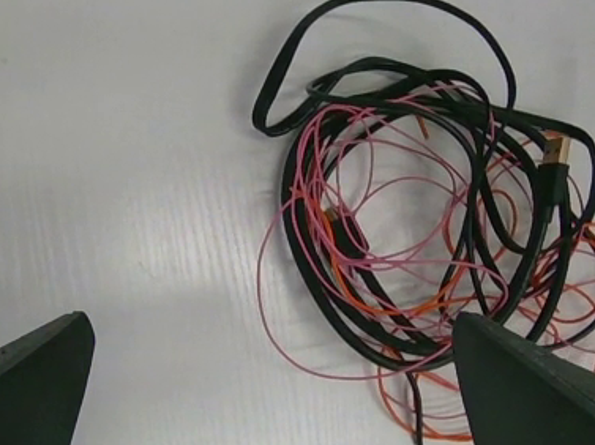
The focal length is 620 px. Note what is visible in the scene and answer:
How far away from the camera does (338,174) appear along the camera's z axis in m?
0.29

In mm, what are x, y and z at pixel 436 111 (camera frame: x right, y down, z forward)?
(68, -54, 308)

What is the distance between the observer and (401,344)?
0.28 meters

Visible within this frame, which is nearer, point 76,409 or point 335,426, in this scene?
point 76,409

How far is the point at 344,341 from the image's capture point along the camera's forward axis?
299 millimetres

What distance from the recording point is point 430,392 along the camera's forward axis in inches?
12.31

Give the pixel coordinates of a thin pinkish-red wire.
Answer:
[258, 281]

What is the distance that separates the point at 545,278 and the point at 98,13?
249 millimetres

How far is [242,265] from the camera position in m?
0.29

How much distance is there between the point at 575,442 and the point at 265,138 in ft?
0.73

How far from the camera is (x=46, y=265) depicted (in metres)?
0.26

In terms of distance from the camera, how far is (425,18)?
0.32m

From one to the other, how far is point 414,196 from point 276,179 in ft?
0.24

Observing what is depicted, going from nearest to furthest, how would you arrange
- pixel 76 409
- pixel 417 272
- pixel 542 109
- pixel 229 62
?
pixel 76 409
pixel 229 62
pixel 417 272
pixel 542 109

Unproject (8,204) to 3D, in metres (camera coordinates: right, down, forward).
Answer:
(-0.121, -0.008, 0.256)

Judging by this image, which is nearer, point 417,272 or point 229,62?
point 229,62

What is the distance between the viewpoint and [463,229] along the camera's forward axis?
11.54 inches

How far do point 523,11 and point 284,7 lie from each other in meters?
0.14
